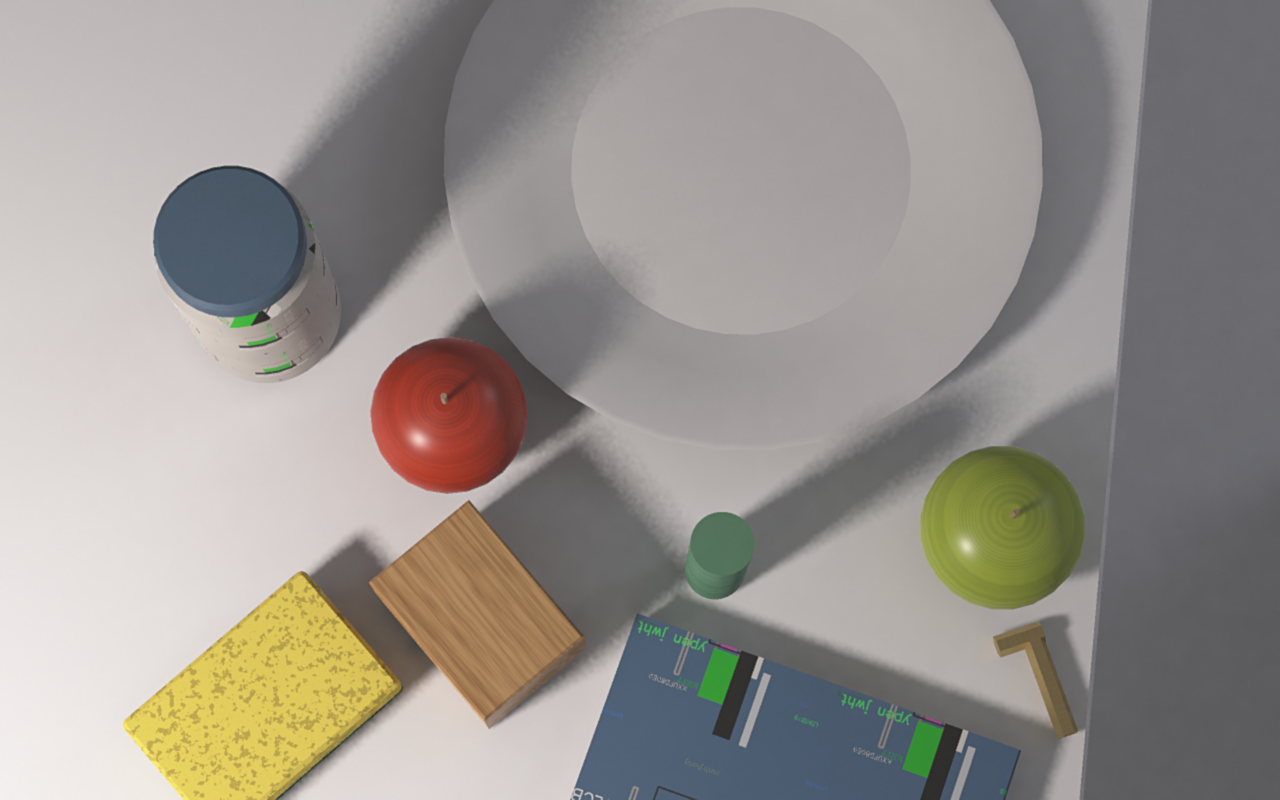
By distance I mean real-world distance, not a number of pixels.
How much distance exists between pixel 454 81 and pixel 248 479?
0.193 metres

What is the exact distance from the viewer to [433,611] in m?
1.112

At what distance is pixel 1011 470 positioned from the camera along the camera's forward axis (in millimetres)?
1113

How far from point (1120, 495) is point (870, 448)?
93.0cm

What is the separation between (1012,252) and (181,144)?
365 mm

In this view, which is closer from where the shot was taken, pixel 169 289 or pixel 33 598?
pixel 169 289

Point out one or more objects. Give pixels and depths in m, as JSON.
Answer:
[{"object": "sponge", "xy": [264, 700], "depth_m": 1.122}, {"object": "jar", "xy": [247, 273], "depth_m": 1.050}]

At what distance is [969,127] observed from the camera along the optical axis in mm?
1189

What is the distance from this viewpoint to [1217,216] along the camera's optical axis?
6.916 feet

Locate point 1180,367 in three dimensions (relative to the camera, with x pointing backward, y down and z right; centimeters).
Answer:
(-208.4, -2.5, 41.3)

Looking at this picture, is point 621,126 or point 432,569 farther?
point 621,126

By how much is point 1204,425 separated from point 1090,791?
0.292m

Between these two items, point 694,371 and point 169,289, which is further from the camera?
point 694,371

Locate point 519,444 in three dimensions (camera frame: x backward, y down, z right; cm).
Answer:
(-113.8, 1.9, -5.0)

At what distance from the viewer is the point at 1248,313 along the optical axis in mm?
2093

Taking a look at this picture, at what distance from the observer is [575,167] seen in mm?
1193

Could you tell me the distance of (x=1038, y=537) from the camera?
1.105m

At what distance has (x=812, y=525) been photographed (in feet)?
3.828
